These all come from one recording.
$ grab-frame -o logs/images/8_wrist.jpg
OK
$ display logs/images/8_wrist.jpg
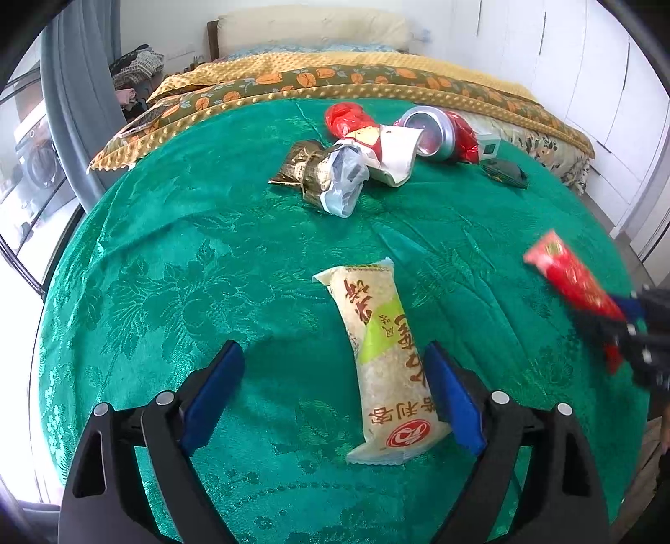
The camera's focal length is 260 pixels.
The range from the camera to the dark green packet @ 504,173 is 212 millimetres.
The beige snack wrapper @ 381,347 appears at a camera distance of 91 millimetres.
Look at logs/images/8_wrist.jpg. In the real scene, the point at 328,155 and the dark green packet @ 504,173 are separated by 200 millimetres, point to point.
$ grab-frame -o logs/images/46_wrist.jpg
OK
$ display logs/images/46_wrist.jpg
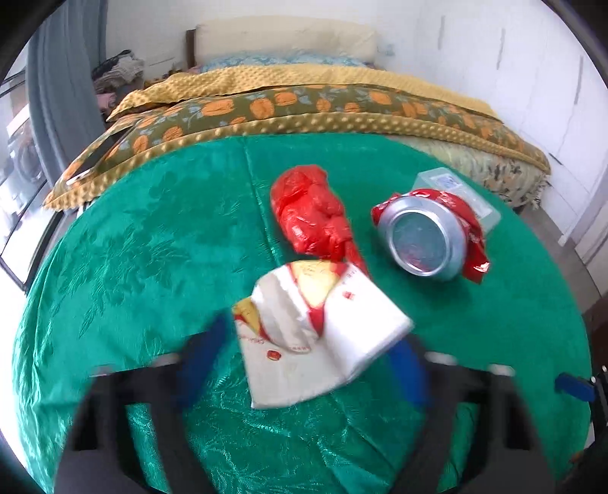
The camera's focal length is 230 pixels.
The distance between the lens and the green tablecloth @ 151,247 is 163 millimetres.
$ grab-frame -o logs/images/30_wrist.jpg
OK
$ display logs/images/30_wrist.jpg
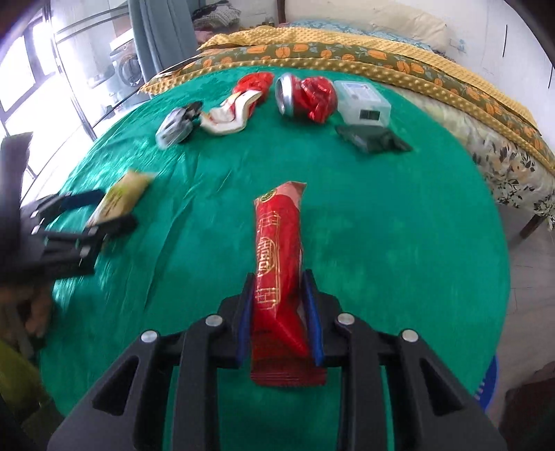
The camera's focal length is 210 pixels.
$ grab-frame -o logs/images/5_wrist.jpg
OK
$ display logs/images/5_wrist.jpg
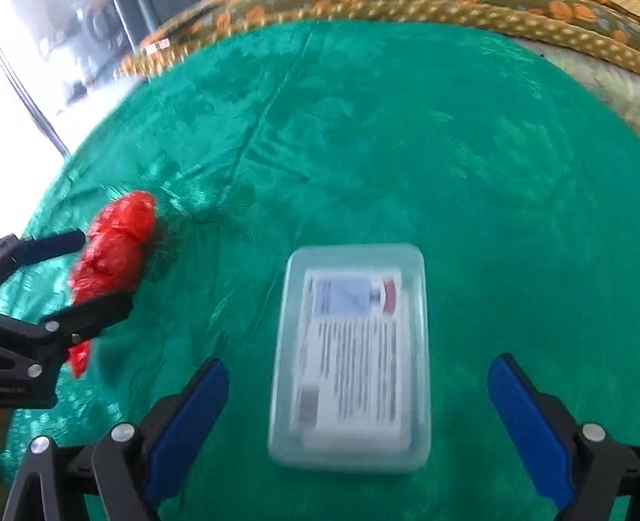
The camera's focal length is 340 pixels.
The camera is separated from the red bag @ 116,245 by 181 millimetres.
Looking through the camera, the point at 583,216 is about 161 millimetres away.
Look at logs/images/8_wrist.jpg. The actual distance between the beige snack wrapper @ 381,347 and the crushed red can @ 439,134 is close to 211 millimetres.
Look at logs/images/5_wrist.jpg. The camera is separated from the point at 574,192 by 172 millimetres.
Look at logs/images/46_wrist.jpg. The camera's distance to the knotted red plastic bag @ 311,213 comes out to 150 millimetres.
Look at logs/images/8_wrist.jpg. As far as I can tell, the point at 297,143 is 194 millimetres from the camera.
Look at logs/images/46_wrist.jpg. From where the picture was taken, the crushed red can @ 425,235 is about 130 millimetres away.
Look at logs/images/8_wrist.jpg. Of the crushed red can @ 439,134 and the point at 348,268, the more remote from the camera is the crushed red can @ 439,134.
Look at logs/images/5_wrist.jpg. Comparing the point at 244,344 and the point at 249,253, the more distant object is the point at 249,253.
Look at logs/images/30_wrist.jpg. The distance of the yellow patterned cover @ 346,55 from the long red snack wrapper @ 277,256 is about 512 millimetres.
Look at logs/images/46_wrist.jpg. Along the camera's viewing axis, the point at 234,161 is 243 millimetres out.
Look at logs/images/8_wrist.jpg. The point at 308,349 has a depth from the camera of 117 millimetres.
